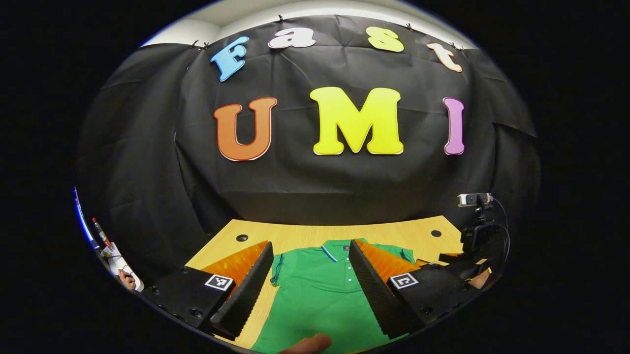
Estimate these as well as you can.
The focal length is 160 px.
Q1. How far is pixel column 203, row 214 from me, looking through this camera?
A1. Its depth is about 661 millimetres.

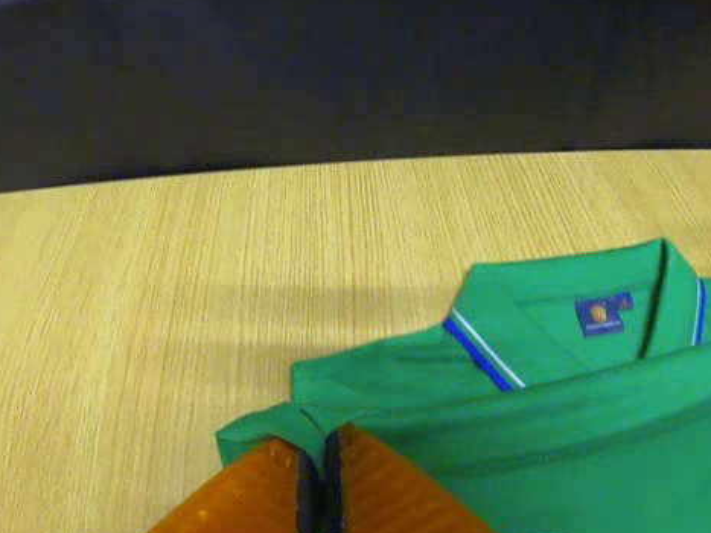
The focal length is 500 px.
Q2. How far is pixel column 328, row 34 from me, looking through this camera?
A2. Its depth is about 246 millimetres.

